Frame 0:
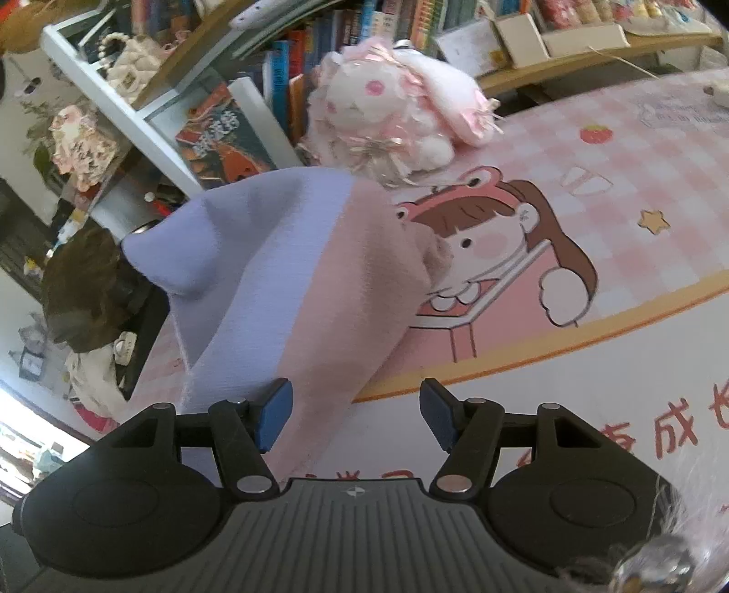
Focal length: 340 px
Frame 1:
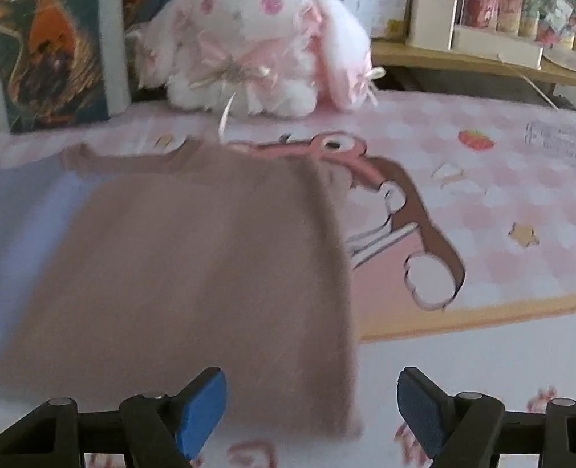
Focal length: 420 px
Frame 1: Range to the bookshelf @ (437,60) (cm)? 46.1 centimetres or so.
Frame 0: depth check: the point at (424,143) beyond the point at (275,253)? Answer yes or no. yes
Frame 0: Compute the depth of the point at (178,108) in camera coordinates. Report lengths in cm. That's 53.2 centimetres.
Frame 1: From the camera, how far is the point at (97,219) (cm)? It's roughly 29.3 centimetres from the lens.
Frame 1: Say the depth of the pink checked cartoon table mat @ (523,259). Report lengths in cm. It's roughly 26.8 centimetres from the lens.
